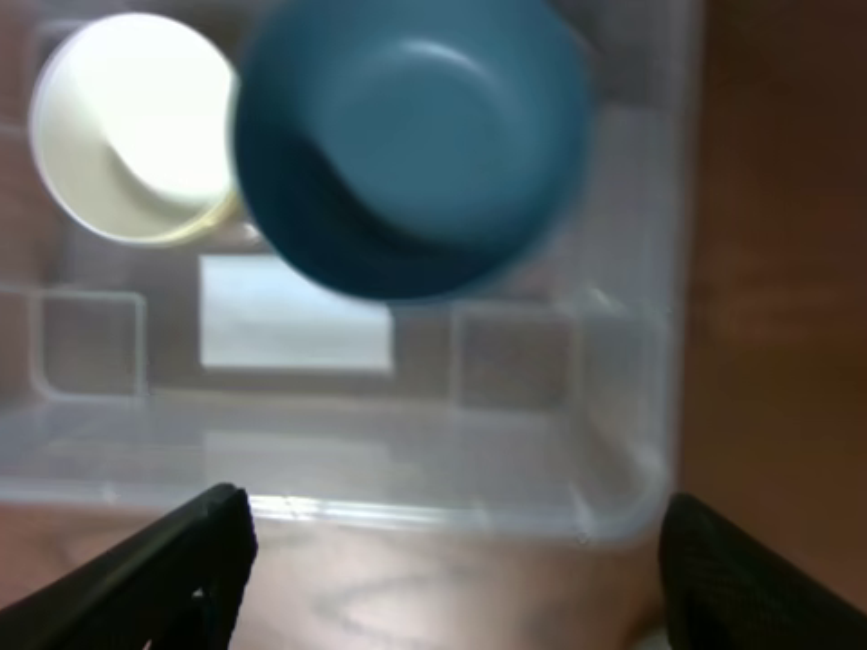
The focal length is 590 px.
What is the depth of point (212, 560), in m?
0.09
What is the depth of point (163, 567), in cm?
7.6
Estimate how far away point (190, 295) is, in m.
0.38
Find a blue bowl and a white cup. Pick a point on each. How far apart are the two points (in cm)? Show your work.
Blue bowl: at (410, 123), depth ≈ 32.6 cm
White cup: at (134, 92), depth ≈ 34.0 cm
Offset across the image ≈ 16.4 cm
Depth offset = 34.0 - 32.6 = 1.4 cm
Total distance = √(offset across the image² + depth offset²) = √(16.4² + 1.4²) = 16.5 cm
